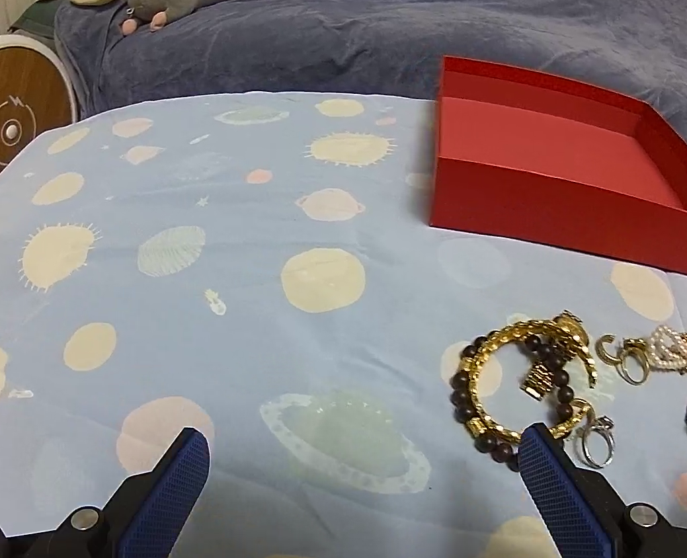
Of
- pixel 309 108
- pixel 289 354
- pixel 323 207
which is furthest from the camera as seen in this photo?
pixel 309 108

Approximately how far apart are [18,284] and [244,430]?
210mm

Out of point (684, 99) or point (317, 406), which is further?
point (684, 99)

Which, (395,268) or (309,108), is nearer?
(395,268)

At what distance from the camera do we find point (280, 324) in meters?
0.198

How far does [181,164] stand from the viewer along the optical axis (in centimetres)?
31.6

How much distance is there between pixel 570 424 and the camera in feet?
0.479

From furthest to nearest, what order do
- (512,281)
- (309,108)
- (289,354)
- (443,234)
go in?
(309,108), (443,234), (512,281), (289,354)

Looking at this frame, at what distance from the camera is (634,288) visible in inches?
8.25

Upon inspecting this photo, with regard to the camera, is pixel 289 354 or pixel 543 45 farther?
pixel 543 45

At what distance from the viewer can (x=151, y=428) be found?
0.520 feet

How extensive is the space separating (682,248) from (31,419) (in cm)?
40.1

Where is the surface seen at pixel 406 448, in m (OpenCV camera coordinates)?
(0.025, 0.067, 0.151)

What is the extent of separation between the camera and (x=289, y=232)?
0.246m

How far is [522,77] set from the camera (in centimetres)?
36.5

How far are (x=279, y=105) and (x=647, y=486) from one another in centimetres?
42.9

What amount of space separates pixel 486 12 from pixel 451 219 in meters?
0.901

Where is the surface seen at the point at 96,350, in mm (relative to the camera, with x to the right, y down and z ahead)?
(-133, 34, 189)

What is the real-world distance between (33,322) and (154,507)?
0.663 feet

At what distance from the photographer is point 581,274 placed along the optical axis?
8.60 inches

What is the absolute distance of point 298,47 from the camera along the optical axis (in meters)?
0.789

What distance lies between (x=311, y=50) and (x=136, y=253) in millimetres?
728

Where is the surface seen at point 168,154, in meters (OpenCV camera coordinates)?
(-0.155, -0.114, 0.331)
